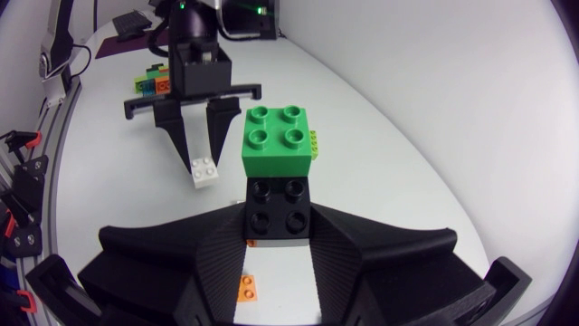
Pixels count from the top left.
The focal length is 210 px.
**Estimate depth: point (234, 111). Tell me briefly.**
Looks like 22.1 centimeters.

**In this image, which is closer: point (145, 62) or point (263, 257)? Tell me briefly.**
It looks like point (263, 257) is nearer.

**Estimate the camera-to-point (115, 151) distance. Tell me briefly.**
25.6 centimeters or so.

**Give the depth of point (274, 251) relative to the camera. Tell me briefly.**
24.2 centimeters from the camera.

